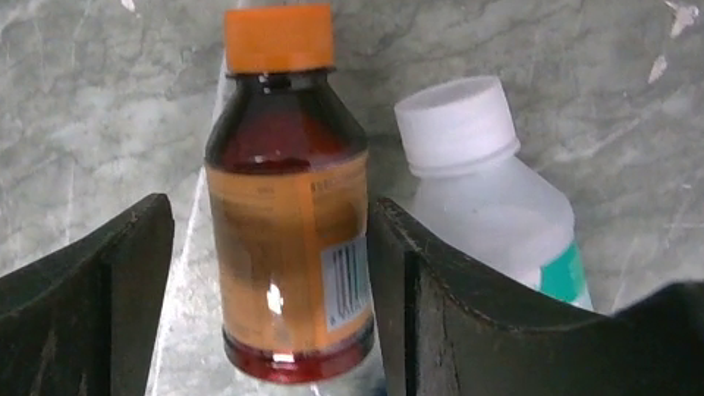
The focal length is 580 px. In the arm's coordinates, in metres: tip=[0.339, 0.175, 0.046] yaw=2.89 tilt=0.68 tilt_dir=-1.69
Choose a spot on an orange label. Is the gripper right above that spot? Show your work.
Orange label: pixel (288, 231)
Where the gripper would land: (279, 204)
Gap right in the image ≈ 0.003 m
Gap up in the image ≈ -0.004 m
Image right, in the arm's axes = (cos(yaw), sin(yaw)) = (cos(2.89), sin(2.89)) = (-0.969, 0.249)
Image up, in the arm's axes = (-sin(yaw), cos(yaw)) = (-0.249, -0.969)
Move = gap right · image right + gap up · image up = 0.003 · (-0.969, 0.249) + (-0.004) · (-0.249, -0.969) = (-0.002, 0.005) m
Goal = tip + move = (0.339, 0.175) + (-0.002, 0.005) = (0.337, 0.180) m
Distance to move = √((-0.002)² + 0.005²) = 0.005 m
Lined up (within 0.02 m)? 0.005 < 0.02, so yes
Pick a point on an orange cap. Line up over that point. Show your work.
Orange cap: pixel (269, 40)
Where the gripper would land: (279, 204)
Gap right in the image ≈ -0.003 m
Gap up in the image ≈ 0.043 m
Image right, in the arm's axes = (cos(yaw), sin(yaw)) = (cos(2.89), sin(2.89)) = (-0.969, 0.249)
Image up, in the arm's axes = (-sin(yaw), cos(yaw)) = (-0.249, -0.969)
Move = gap right · image right + gap up · image up = -0.003 · (-0.969, 0.249) + 0.043 · (-0.249, -0.969) = (-0.008, -0.042) m
Goal = tip + move = (0.339, 0.175) + (-0.008, -0.042) = (0.331, 0.133) m
Distance to move = √((-0.008)² + (-0.042)²) = 0.043 m
Lined up before moving (within 0.02 m)? 0.043 ≥ 0.02, so no
